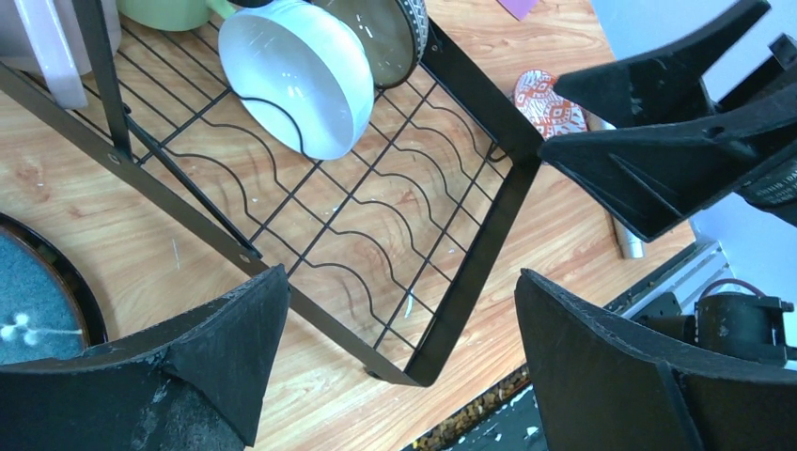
**Question:** would 13 inches of forward travel leave the gripper short of the dish rack at (382, 223)
(Y/N)
**Answer:** N

**Question:** So is the dark speckled plate at (51, 318) left of the fingers, or right of them?
**Answer:** Left

**Question:** Am I, at my fingertips, closer than 20 inches to the white bowl at (294, 61)? (Y/N)
**Answer:** Y

**Question:** which way to nudge the arm for the dish rack at (382, 223), left or right
**Answer:** Left

